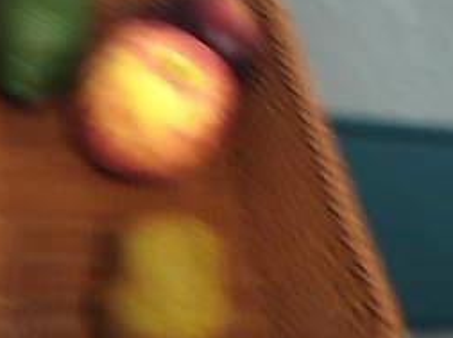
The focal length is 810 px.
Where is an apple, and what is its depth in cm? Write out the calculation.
Pixel: (156, 97)
Edge pixels: (121, 174), (185, 32)
Size in the image = sqrt((185 - 121)^2 + (174 - 32)^2) = 156 px
True size: about 7.6 cm
Distance from the camera = focal length * true size / size in the image = 810 * 7.6 / 156 = 39.5 cm
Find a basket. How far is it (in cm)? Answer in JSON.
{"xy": [13, 213], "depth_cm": 37.8}
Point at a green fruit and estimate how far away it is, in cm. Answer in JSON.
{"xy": [36, 8], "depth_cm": 38.9}
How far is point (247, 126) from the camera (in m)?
0.460
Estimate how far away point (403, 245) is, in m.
0.489
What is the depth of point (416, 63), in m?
0.619
